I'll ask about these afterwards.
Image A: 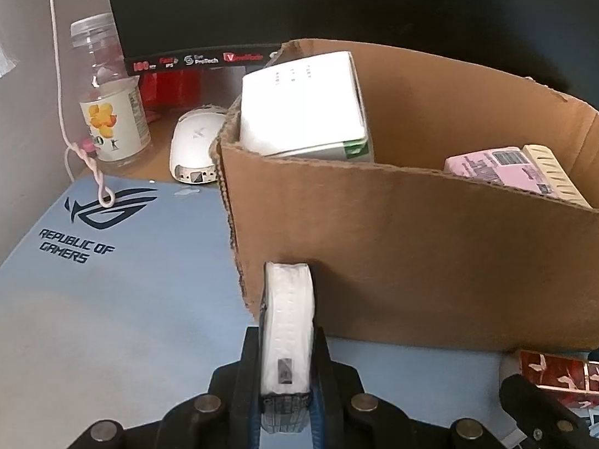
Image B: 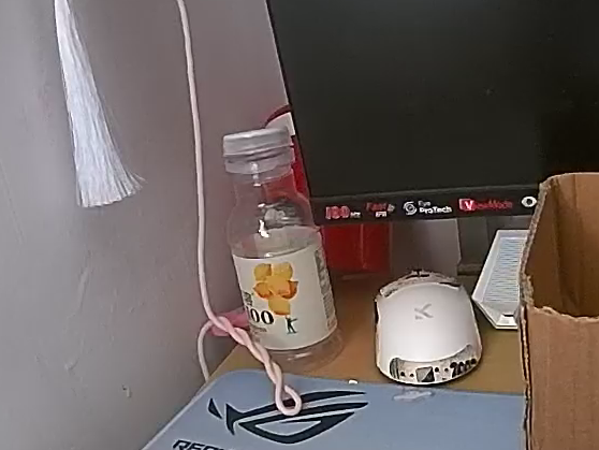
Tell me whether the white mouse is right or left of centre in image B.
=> right
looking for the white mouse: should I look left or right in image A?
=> left
